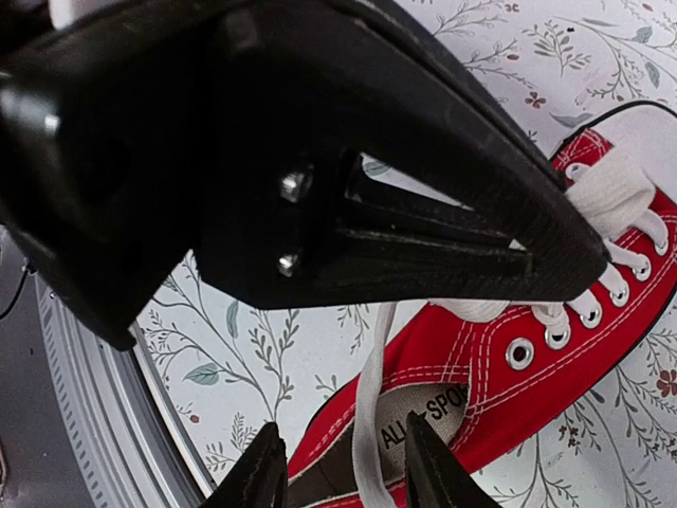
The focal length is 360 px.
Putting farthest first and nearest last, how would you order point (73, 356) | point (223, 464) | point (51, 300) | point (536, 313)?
point (51, 300), point (73, 356), point (223, 464), point (536, 313)

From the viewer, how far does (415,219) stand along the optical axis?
0.077 m

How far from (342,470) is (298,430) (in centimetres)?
7.9

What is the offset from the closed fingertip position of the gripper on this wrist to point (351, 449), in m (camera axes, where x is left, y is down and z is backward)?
(-0.003, 0.016, -0.020)

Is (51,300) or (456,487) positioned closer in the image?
(456,487)

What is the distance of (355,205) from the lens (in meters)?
0.077

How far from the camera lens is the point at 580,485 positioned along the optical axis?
0.121 meters

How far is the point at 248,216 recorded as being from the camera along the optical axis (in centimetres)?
6.1

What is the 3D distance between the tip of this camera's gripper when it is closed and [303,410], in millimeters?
101

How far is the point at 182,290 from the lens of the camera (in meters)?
0.244

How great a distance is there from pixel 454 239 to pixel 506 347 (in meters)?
0.049

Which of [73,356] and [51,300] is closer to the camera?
[73,356]

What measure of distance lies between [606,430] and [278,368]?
0.178m

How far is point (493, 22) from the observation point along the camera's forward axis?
8.10 inches

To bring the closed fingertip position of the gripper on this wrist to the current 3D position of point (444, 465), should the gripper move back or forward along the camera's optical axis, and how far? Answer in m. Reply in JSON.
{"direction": "back", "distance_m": 0.026}

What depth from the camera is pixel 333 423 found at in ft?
0.404

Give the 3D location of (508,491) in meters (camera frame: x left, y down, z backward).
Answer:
(-0.081, 0.115, -0.134)

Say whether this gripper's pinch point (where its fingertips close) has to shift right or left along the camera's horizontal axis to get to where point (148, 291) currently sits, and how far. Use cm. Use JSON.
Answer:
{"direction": "left", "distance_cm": 3.7}

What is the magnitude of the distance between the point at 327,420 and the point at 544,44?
0.830 ft

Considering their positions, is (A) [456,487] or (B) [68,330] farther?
(B) [68,330]

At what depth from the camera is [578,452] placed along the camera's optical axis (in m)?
0.127

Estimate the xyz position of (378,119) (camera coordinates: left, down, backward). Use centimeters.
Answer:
(-0.5, -1.7, -4.5)

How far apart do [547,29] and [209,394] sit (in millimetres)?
336

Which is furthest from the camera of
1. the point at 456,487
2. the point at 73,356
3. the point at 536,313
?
the point at 73,356

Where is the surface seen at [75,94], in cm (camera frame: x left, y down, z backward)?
(2.5, -1.5, -2.5)

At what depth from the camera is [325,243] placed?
7.6cm

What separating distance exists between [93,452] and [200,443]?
151 mm
